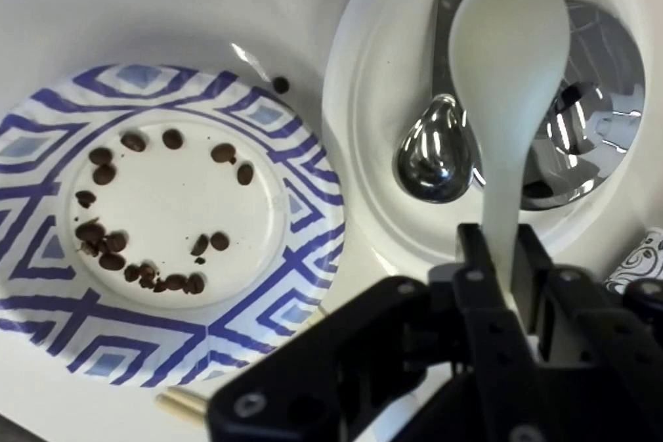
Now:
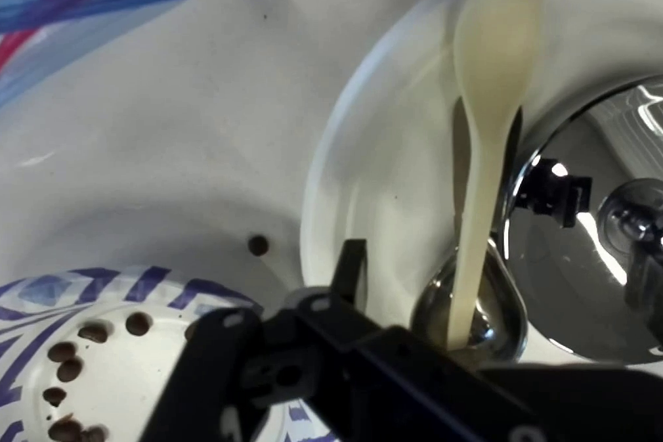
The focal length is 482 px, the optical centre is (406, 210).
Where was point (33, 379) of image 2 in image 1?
[71, 178]
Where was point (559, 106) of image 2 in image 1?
hidden
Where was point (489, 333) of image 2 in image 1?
[444, 174]
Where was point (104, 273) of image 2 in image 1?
[187, 69]
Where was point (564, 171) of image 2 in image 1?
hidden
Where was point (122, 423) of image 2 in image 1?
[143, 230]
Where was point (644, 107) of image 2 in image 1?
hidden
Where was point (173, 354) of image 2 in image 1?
[198, 171]
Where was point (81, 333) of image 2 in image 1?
[124, 139]
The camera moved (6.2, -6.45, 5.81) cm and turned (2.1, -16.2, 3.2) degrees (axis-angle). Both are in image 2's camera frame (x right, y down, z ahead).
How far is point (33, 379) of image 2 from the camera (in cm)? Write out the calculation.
Match in image 1: (71, 178)
Lens distortion: small
Without the rotation = (71, 178) rotated by (-2.1, 16.2, -3.2) degrees = (243, 212)
Shift in x = 243 - 33 = 210 px
Pixels from centre = 243 - 406 = -163 px
Depth = (focal length * move right - pixels from centre * move ahead) / shift = (482 * 6.2 - (-163) * 5.81) / 210 = (2988.4 - (-947.03)) / 210 = 3935.43 / 210 = 18.7 cm
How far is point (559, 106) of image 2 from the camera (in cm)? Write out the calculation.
Match in image 1: hidden, so can't triangulate
Depth ~ 18.9 cm
